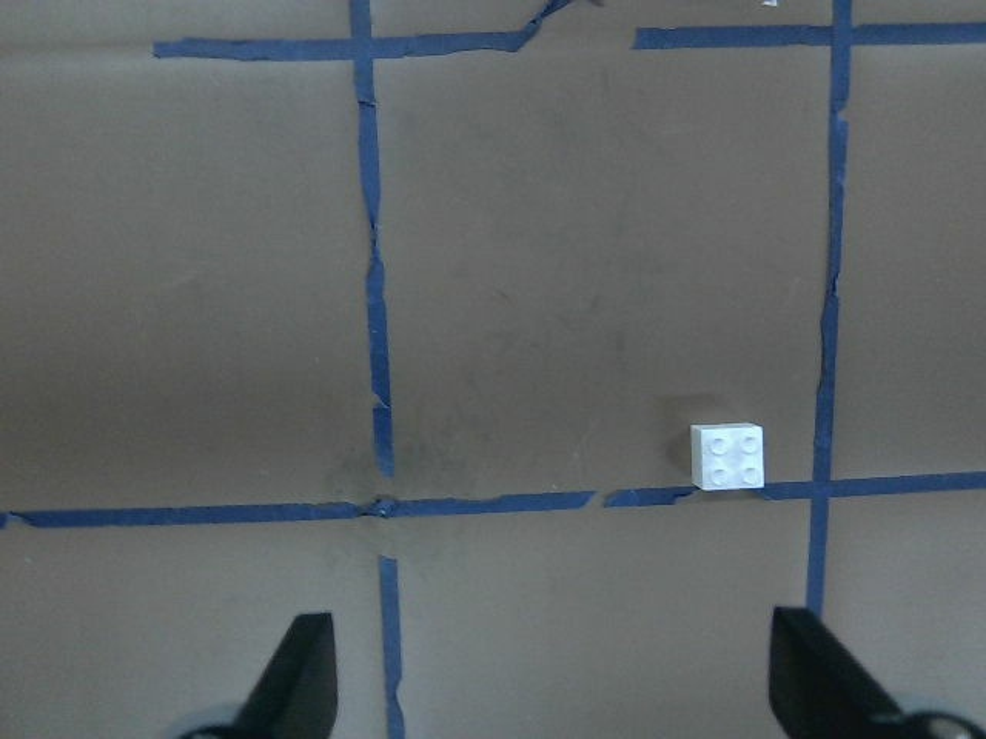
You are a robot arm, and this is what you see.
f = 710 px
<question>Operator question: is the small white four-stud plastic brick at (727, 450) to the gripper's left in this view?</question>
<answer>no</answer>
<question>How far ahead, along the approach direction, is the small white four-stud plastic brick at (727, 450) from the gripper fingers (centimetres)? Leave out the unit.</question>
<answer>20.6</answer>
